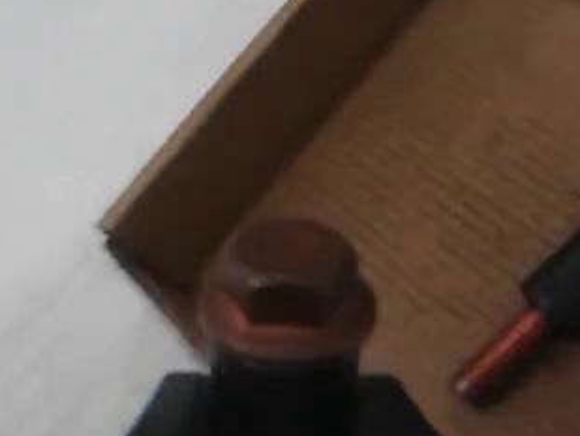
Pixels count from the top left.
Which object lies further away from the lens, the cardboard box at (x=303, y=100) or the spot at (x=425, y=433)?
the cardboard box at (x=303, y=100)
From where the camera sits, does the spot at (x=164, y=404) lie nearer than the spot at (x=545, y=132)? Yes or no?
yes
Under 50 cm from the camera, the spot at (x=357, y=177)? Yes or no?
yes
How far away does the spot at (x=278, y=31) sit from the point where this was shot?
23.7 cm
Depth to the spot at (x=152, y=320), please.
26.2 cm
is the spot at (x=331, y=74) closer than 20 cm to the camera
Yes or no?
no
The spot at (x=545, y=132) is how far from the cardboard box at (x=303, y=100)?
6.5 cm
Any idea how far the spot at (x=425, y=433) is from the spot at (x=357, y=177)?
15.8 cm
